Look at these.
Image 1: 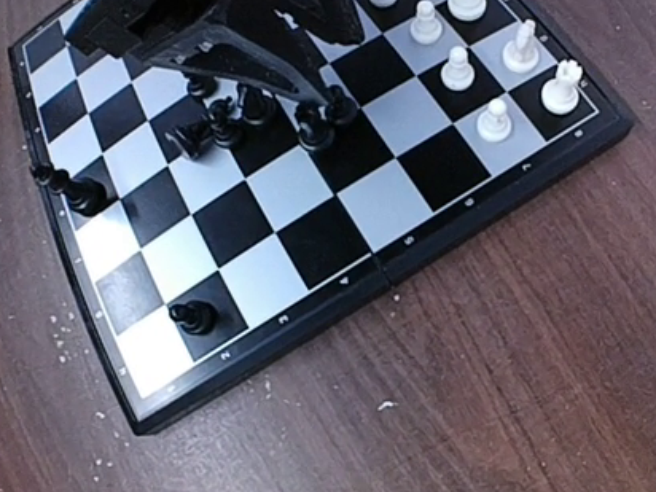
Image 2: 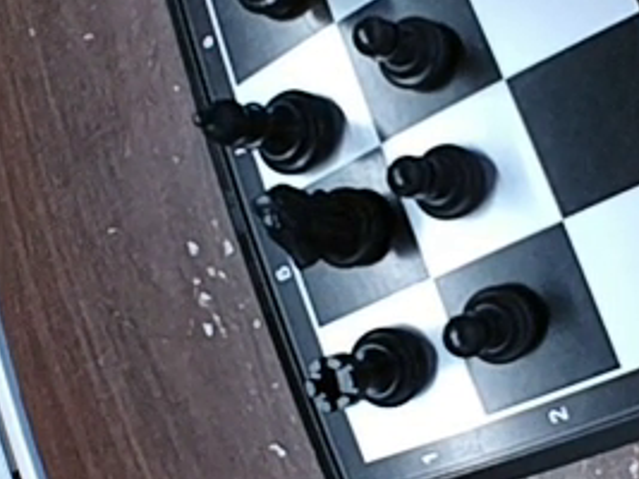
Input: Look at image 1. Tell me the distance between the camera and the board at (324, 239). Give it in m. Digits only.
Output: 0.241
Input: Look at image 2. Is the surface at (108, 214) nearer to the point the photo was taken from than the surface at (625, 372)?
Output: no
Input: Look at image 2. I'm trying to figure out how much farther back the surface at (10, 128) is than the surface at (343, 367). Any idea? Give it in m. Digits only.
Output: 0.117
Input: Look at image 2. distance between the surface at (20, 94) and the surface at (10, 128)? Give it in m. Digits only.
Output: 0.013
